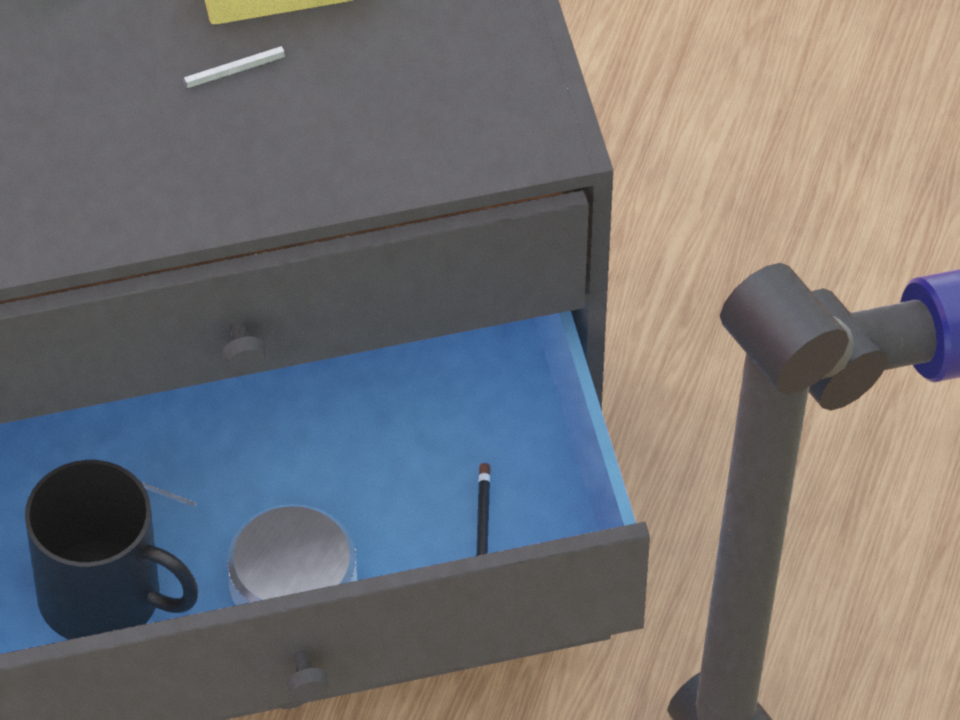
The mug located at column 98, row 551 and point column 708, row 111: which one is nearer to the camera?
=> the mug located at column 98, row 551
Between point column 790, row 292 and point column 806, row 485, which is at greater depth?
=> point column 806, row 485
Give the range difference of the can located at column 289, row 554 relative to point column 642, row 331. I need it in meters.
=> about -0.5 m
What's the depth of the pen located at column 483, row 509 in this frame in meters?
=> about 3.0 m
